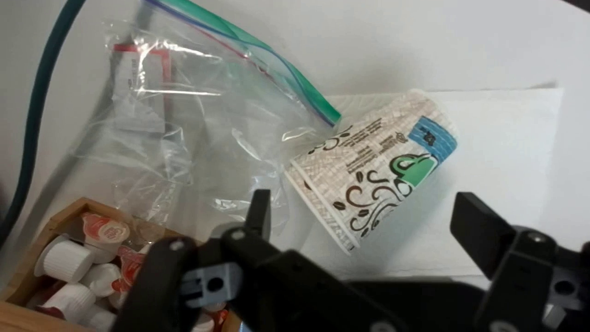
- deeper of the spot at pixel column 339, row 269 and the nested white paper cups @ column 368, row 170: spot at pixel column 339, row 269
- the spot at pixel column 263, row 103 depth value (centimetres): 28.9
- deeper of the spot at pixel column 504, row 194 and the spot at pixel column 0, row 109: spot at pixel column 504, row 194
- the spot at pixel column 337, row 73 ↔ the nested white paper cups @ column 368, row 170 distance (centimetres): 10.2
- lens-to-spot at pixel column 185, row 55 distance (centimetres): 27.3
- the spot at pixel column 67, row 113 camera distance (centimetres): 28.7
- lens-to-spot at pixel column 337, row 73 distance (centimetres): 28.8
